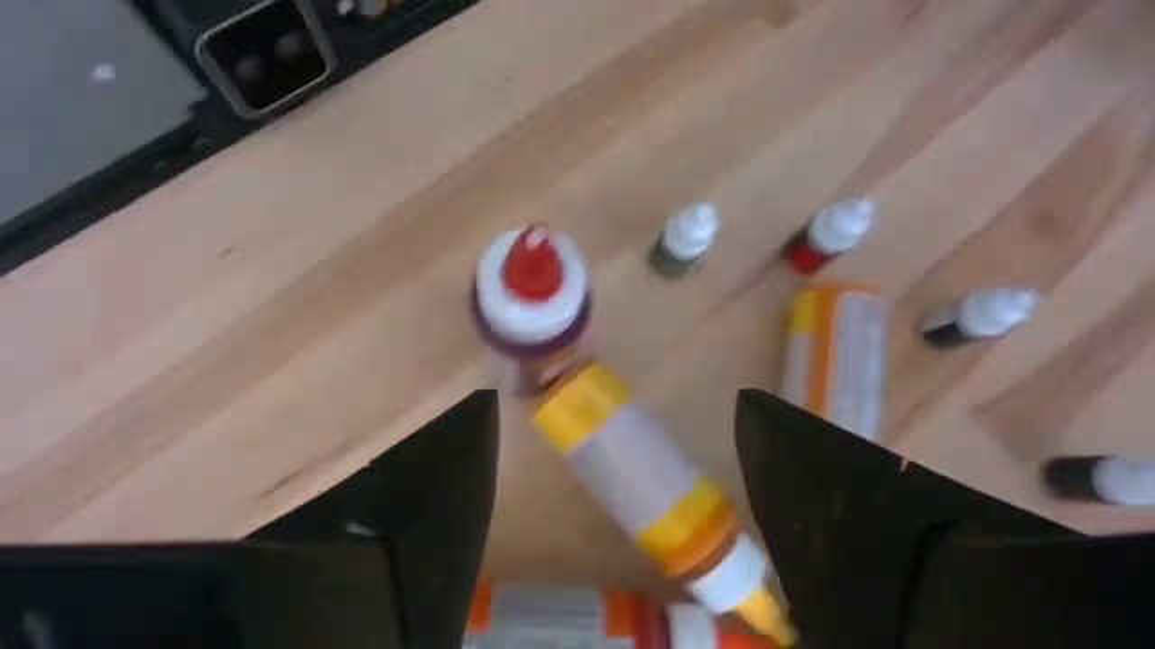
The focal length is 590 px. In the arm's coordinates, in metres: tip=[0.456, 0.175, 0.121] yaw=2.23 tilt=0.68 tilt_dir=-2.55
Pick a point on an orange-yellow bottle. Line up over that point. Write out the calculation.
Orange-yellow bottle: at (636, 466)
Where the gripper would land: (594, 466)
Gap right in the image: about 0.014 m
Gap up in the image: about 0.000 m
Image right, in the arm's axes = (cos(yaw), sin(yaw)) = (cos(2.23), sin(2.23)) = (-0.612, 0.790)
Image up, in the arm's axes = (-sin(yaw), cos(yaw)) = (-0.790, -0.612)
Move = gap right * image right + gap up * image up = 0.014 * (-0.612, 0.790) + 0.000 * (-0.790, -0.612) = (-0.009, 0.011) m
Goal = tip + move = (0.456, 0.175) + (-0.009, 0.011) = (0.447, 0.186) m
Distance to move = sqrt((-0.009)^2 + 0.011^2) = 0.014 m
Lined up before moving (within 0.02 m)? 0.014 < 0.02, so yes
